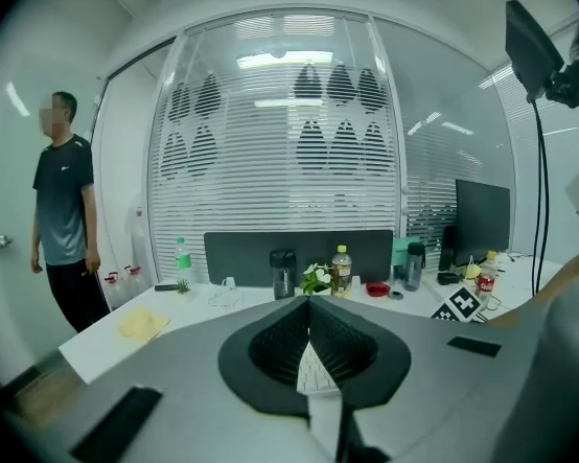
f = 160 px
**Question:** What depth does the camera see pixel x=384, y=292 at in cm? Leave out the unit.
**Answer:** 54.6

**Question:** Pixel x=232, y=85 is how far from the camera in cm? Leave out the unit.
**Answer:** 57.1

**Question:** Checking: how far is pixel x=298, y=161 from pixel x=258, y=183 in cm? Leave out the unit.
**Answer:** 19.4

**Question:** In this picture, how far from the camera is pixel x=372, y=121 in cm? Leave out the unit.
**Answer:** 56.4

